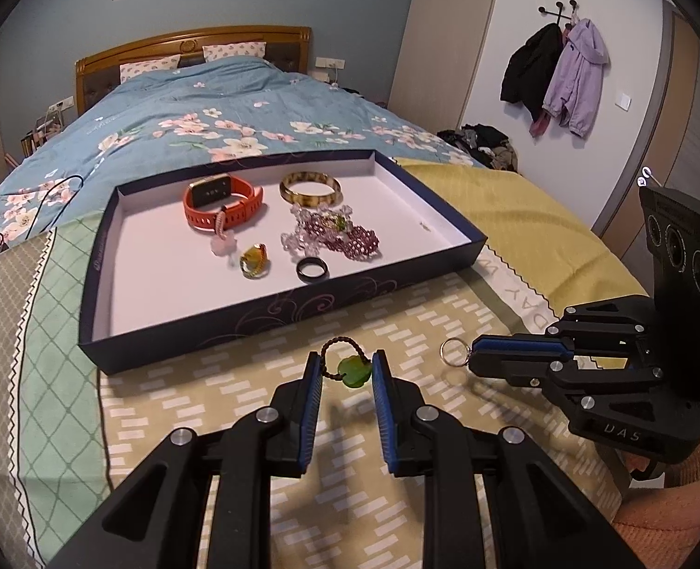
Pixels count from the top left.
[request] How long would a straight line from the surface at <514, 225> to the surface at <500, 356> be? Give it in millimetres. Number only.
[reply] 265
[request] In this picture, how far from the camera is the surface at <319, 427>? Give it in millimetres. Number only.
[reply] 130
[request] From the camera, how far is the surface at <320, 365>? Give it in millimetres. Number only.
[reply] 115
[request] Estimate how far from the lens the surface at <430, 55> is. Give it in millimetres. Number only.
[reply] 1700
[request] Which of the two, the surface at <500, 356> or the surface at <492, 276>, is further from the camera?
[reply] surface at <492, 276>
